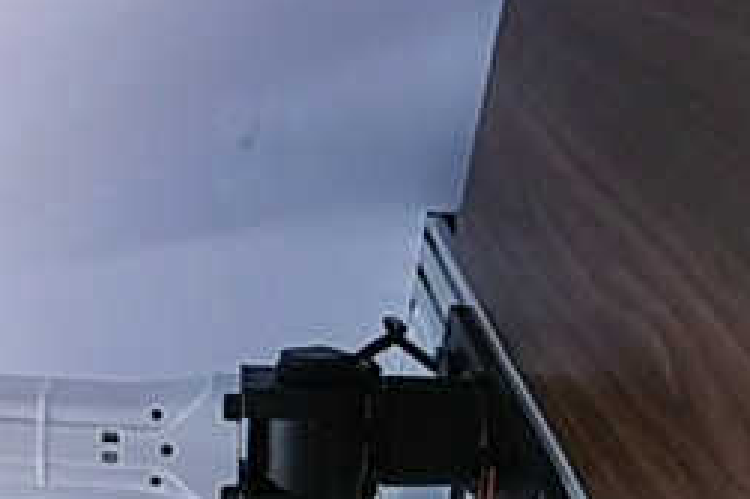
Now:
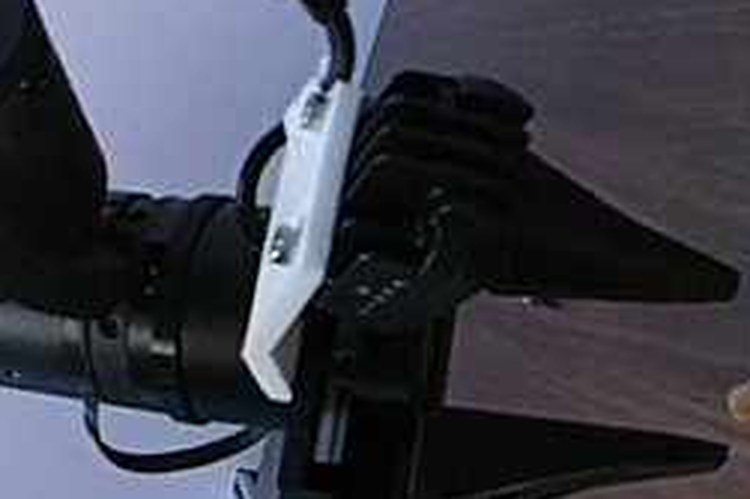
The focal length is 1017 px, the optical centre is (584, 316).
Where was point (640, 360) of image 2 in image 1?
out of view
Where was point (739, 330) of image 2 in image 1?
out of view
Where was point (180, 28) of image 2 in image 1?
out of view
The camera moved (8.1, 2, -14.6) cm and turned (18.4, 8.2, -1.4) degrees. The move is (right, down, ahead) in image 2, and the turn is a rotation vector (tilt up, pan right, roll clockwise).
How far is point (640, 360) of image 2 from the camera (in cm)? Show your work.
In image 1: out of view, so can't triangulate
Depth by eye ≈ 34.8 cm
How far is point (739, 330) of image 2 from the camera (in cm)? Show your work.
In image 1: out of view, so can't triangulate
Depth by eye ≈ 30.3 cm
